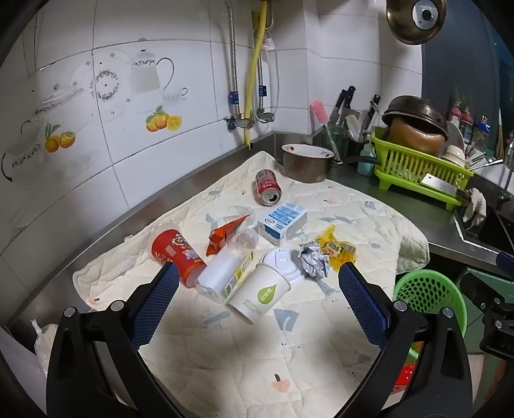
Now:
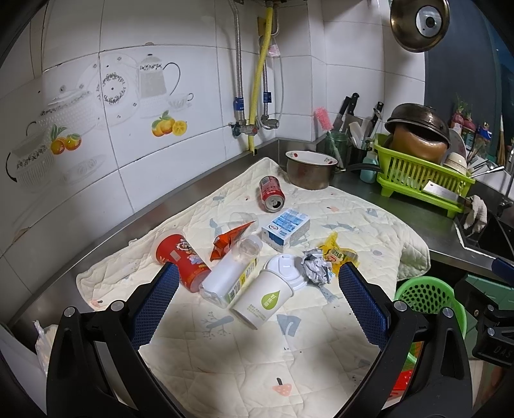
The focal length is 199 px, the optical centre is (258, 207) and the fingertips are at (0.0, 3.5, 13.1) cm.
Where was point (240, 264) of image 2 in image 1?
[236, 258]
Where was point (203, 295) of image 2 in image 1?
[199, 290]
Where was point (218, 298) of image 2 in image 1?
[214, 293]
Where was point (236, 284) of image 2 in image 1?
[232, 278]
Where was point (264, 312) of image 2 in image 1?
[261, 307]
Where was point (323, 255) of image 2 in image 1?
[320, 248]
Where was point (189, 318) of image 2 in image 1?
[186, 313]
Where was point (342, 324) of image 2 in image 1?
[341, 319]
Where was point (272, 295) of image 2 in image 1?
[268, 290]
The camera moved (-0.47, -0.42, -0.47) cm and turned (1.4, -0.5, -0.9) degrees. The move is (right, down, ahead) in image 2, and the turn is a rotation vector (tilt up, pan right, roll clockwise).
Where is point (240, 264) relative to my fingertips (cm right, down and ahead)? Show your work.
Match in image 1: (236, 258)
Lens distortion: small
Without the rotation = (236, 258) rotated by (-1.4, 0.5, 0.9) degrees = (237, 263)
Disparity in x = 237 - 240 = -3 px, too small to triangulate
Depth by eye ≈ 37.3 cm
Right of the camera ≈ -3.5 cm
Down from the camera ≈ 10.9 cm
Offset = (right, down, depth) - fingertips = (-3.5, 10.9, 37.3) - (0.0, 3.5, 13.1) = (-3.5, 7.4, 24.2) cm
Would closing now pinch that exact spot? no
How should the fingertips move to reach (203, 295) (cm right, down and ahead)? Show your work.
Match in image 1: (199, 290)
Lens distortion: too large to triangulate
Depth by eye ≈ 32.8 cm
Right of the camera ≈ -10.2 cm
Down from the camera ≈ 15.9 cm
Offset = (right, down, depth) - fingertips = (-10.2, 15.9, 32.8) - (0.0, 3.5, 13.1) = (-10.2, 12.4, 19.7) cm
Would closing now pinch that exact spot? no
